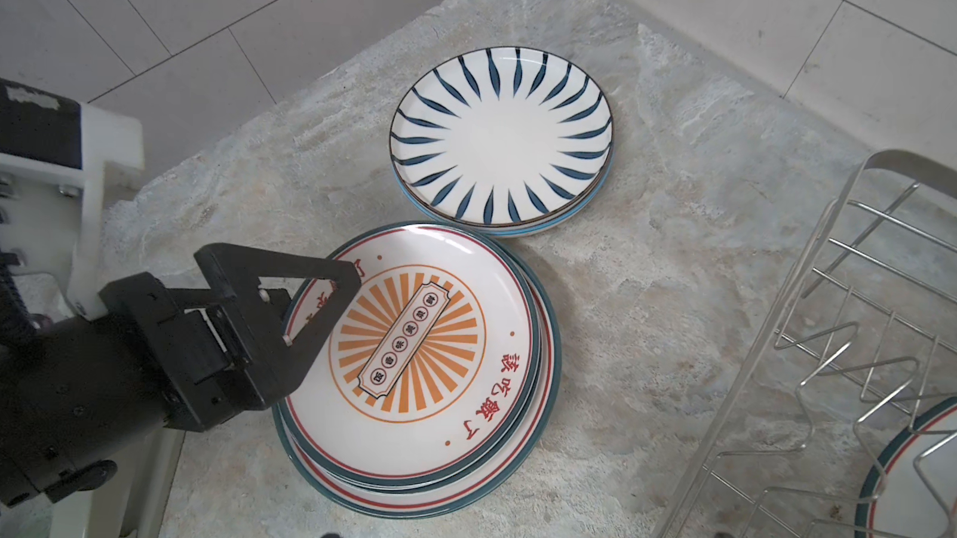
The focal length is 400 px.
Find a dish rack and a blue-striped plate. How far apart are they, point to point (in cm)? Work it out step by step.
Dish rack: pixel (901, 316), depth ≈ 31.3 cm
Blue-striped plate: pixel (503, 122), depth ≈ 38.1 cm
Offset in the image plane ≈ 35.8 cm
Depth offset = 38.1 − 31.3 = 6.8 cm
Total distance = √(offset in the image plane² + depth offset²) = √(35.8² + 6.8²) = 36.4 cm
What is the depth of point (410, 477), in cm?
24.8
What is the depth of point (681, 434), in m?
0.286
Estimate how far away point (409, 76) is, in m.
0.435
